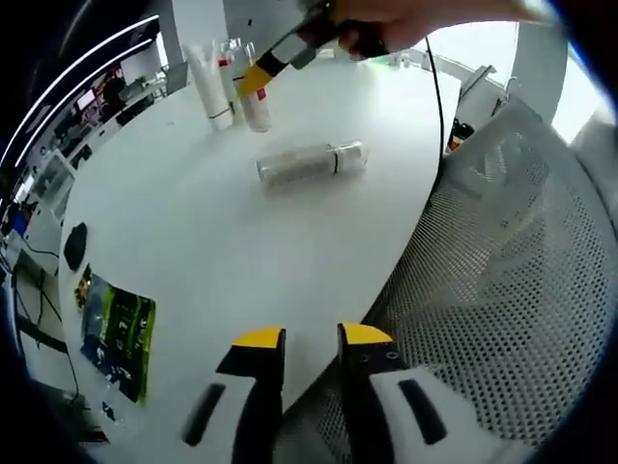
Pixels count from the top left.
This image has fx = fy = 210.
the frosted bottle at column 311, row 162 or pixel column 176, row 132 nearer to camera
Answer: The frosted bottle at column 311, row 162 is in front.
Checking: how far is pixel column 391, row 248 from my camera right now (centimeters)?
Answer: Looks like 17.5 cm.
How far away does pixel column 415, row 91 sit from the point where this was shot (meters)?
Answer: Pixel column 415, row 91 sits about 0.475 m away.
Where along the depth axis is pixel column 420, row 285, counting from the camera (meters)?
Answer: 0.154 m from the camera.
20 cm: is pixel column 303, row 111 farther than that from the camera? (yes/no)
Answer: Yes.
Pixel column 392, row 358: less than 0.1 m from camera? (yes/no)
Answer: Yes.
